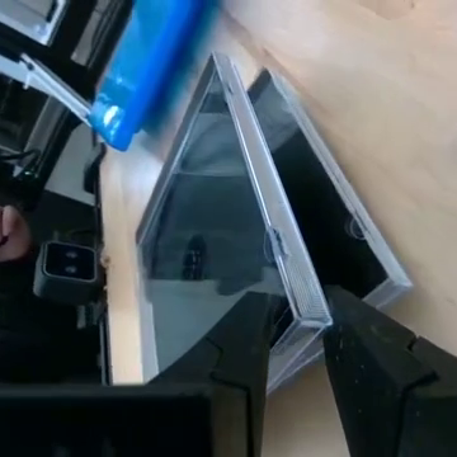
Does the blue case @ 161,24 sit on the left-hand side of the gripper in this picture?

yes

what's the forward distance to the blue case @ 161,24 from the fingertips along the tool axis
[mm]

The fingertips would draw level with the blue case @ 161,24 after a forward move of 294 mm.

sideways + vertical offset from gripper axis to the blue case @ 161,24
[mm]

To line the gripper up with the blue case @ 161,24 in its own frame, it should move 91 mm left and 97 mm up.

